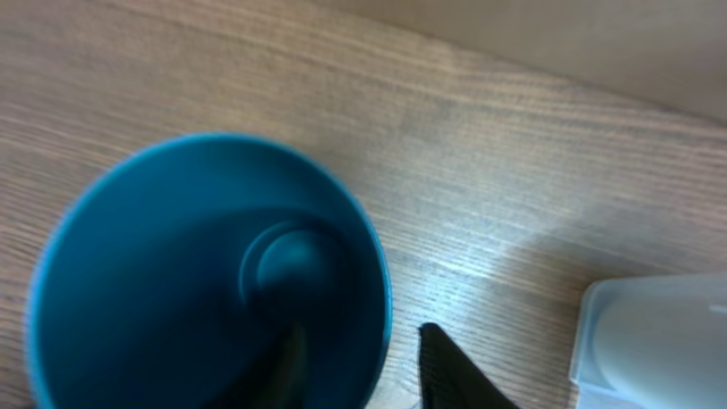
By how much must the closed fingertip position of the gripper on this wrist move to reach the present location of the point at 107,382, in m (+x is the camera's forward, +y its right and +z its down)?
(0.012, -0.075, 0.018)

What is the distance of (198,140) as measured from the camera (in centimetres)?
10.3

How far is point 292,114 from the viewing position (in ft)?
0.903

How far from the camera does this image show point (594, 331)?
0.803ft

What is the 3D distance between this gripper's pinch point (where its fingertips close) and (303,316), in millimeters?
141

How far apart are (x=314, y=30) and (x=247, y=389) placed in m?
0.281

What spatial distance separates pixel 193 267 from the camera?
0.166 m

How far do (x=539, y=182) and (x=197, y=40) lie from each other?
0.281 m

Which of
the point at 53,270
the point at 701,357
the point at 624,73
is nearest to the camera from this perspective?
the point at 53,270

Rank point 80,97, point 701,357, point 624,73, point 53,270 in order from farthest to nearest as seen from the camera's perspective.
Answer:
1. point 80,97
2. point 624,73
3. point 701,357
4. point 53,270

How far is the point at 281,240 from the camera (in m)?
0.234

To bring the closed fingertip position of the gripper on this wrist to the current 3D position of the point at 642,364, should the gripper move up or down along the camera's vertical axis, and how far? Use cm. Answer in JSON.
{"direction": "down", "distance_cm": 4.8}

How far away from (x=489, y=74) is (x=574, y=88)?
6.6 cm

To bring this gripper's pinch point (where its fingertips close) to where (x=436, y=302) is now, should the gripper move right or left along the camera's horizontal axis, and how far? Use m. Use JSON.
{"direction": "right", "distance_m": 0.051}

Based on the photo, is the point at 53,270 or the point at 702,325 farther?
the point at 702,325

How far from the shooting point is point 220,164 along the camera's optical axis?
12.1 centimetres

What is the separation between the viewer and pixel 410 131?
0.275 m

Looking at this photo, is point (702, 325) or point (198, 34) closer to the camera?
point (702, 325)

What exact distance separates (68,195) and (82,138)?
1.72 inches

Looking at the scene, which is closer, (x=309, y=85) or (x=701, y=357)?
(x=701, y=357)

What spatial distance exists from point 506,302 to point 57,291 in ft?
0.806

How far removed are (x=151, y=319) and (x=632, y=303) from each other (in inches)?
10.06

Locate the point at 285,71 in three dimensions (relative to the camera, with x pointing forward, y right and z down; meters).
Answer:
(0.280, -0.060, -0.103)

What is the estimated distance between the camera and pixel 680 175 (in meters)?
0.272

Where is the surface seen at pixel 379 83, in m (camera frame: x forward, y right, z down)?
(0.280, 0.011, -0.093)

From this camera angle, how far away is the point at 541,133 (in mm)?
275

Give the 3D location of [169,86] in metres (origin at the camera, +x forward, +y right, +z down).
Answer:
(0.277, -0.148, -0.090)
